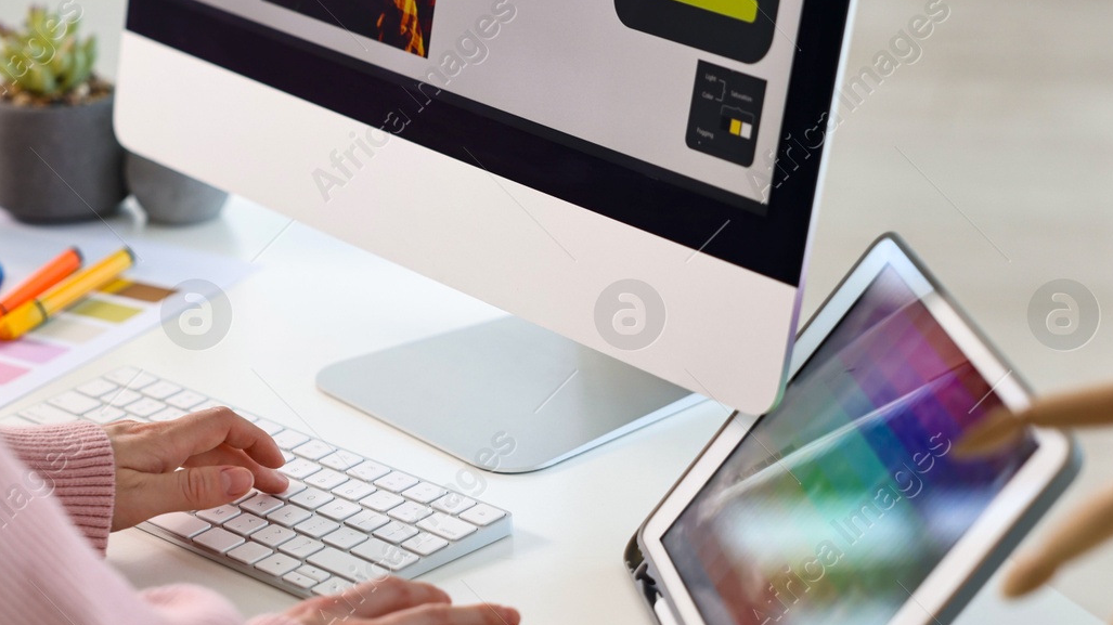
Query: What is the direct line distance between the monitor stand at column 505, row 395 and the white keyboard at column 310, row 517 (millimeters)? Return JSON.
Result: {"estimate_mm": 182}
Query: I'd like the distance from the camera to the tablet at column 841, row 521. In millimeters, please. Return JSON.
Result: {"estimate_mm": 1013}
